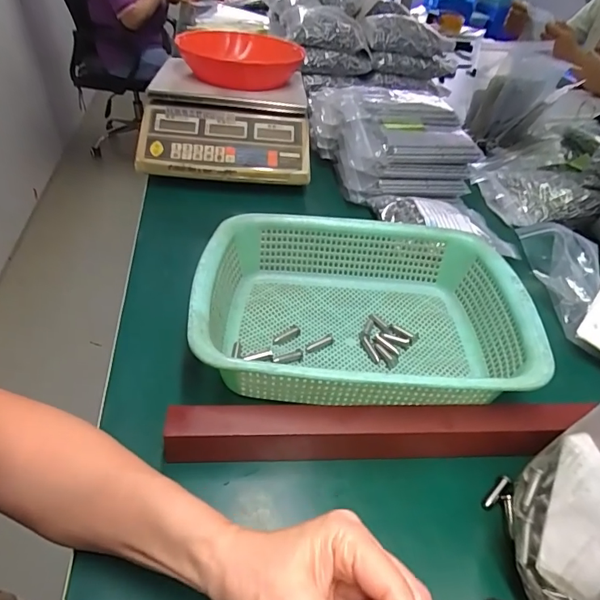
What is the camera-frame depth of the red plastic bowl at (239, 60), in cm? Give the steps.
Opposite edges: (175, 45), (304, 58)
Real span parallel to the image plane ≈ 22.7 cm
Apparent span = √((304 − 175)² + (58 − 45)²) = 130 px
Focal length ≈ 430 px
Distance = focal length × real span ÷ apparent span = 430 × 22.7 ÷ 130 = 75.1 cm
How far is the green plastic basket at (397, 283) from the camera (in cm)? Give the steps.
Opposite edges: (187, 316), (549, 342)
Real span parallel to the image plane ≈ 35.6 cm
Apparent span = √((549 − 187)² + (342 − 316)²) = 363 px
Distance = focal length × real span ÷ apparent span = 430 × 35.6 ÷ 363 = 42.2 cm
